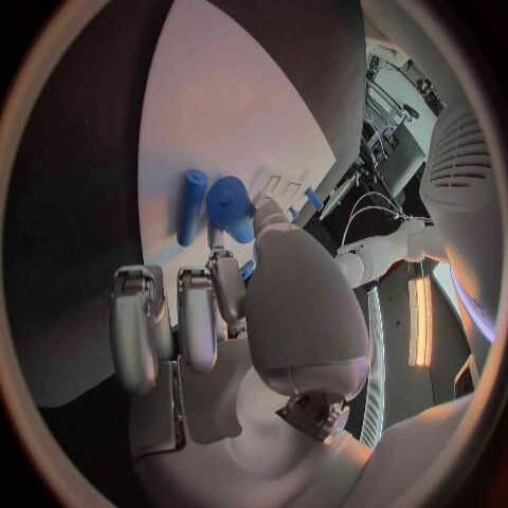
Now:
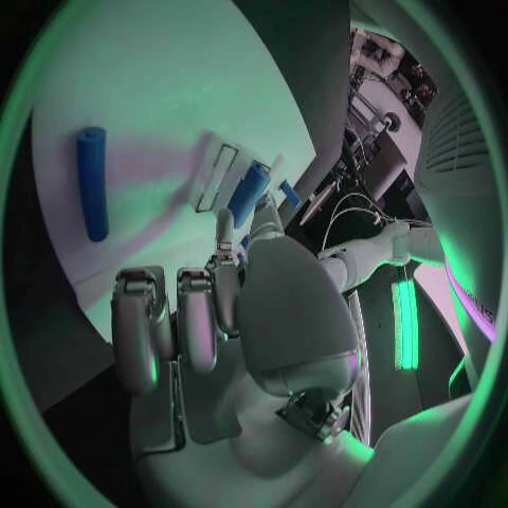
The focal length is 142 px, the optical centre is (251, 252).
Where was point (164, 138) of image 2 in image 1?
[234, 174]
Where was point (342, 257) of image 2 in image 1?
[359, 253]
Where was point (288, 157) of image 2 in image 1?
[312, 169]
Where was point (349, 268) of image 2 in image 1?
[366, 264]
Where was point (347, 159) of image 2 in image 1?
[365, 156]
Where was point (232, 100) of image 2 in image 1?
[277, 142]
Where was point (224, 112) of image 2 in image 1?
[272, 152]
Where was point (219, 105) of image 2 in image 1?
[269, 148]
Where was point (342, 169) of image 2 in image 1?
[361, 166]
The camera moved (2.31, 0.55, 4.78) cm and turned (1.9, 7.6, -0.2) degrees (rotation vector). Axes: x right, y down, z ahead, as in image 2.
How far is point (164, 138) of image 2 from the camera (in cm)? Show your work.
Match in image 1: (234, 174)
Lens distortion: too large to triangulate
Depth by eye ~ 6.6 cm
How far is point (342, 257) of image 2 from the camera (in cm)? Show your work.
Match in image 1: (359, 253)
Lens distortion: too large to triangulate
Depth by eye ~ 34.6 cm
